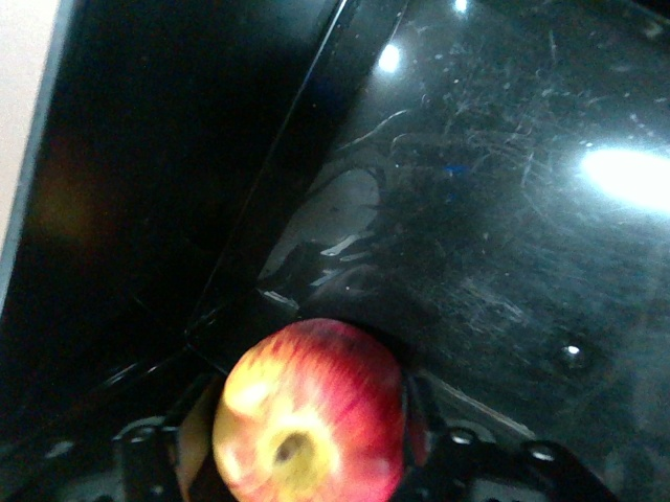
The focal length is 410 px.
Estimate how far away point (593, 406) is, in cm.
16.2
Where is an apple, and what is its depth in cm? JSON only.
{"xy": [310, 417], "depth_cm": 13.1}
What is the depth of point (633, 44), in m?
0.13
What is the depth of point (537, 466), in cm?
9.8
